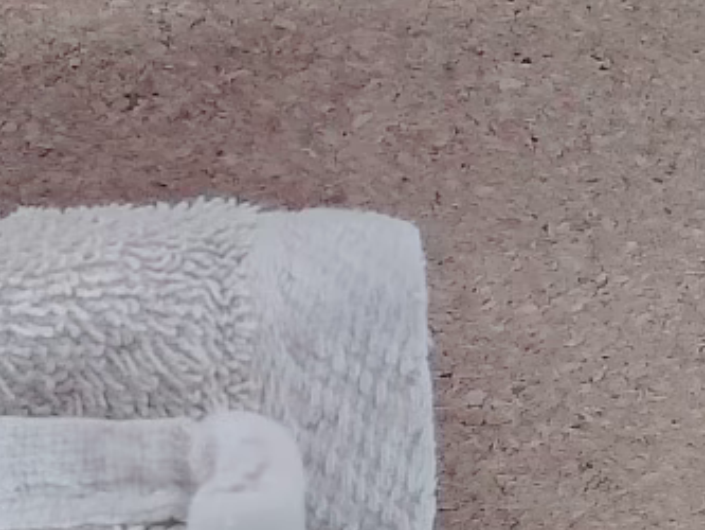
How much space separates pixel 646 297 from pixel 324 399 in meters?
0.044

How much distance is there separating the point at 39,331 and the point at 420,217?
0.047 meters

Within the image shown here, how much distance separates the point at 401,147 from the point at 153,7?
0.035 m

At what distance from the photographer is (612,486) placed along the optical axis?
0.462 ft

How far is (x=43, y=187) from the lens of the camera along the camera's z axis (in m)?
0.136

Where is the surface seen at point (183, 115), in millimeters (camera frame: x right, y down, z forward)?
(-20, -18, 138)

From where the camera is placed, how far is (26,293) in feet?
0.422

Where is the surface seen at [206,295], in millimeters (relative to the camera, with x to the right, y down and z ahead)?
(-16, 3, 130)

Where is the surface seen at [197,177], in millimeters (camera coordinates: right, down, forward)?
(-18, -11, 138)

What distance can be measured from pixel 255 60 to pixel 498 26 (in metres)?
0.031

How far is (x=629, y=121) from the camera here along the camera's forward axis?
143 millimetres

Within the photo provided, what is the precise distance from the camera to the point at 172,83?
138mm

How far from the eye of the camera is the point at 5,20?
13.7cm

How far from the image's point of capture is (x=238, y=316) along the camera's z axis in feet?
0.426

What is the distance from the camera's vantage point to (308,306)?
0.131 m

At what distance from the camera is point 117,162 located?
137 mm

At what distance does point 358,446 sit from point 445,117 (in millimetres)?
41

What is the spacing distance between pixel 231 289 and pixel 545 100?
46mm
